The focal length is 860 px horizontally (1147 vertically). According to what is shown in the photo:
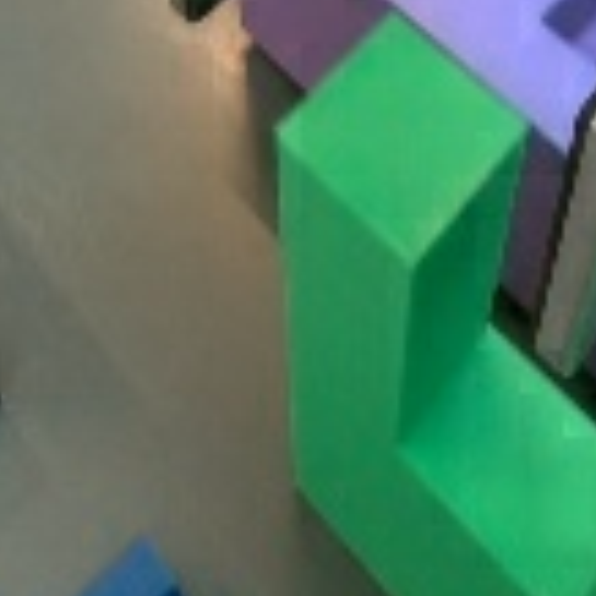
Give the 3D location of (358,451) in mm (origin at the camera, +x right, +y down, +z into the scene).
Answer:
(13, 24, 180)

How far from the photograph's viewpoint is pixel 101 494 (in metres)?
0.223

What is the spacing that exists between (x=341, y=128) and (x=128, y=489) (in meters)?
0.113

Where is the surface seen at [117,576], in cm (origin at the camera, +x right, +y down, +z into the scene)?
(-4.0, 4.7, 19.2)

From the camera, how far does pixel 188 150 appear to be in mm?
274

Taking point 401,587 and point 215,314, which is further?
point 215,314

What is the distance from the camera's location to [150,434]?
23.0 cm

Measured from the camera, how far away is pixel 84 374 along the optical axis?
0.783 ft

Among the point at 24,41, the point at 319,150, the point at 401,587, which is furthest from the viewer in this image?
the point at 24,41

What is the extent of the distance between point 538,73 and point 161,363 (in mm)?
116

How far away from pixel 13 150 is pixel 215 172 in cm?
6.6

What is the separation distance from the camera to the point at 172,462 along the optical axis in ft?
0.743

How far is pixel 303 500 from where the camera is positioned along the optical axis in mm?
220

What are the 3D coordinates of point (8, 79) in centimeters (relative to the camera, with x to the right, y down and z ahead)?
(-9.7, -5.5, 29.0)

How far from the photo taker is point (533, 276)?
0.754 feet

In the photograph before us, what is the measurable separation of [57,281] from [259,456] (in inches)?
2.95

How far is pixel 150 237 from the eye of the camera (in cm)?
25.9

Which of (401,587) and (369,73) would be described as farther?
(401,587)

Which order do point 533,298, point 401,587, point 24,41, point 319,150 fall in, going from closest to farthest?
point 319,150 < point 401,587 < point 533,298 < point 24,41

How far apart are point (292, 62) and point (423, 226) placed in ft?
0.508

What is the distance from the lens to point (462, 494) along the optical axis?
0.527 feet

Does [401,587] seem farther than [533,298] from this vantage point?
No

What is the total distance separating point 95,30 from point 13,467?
0.126 metres
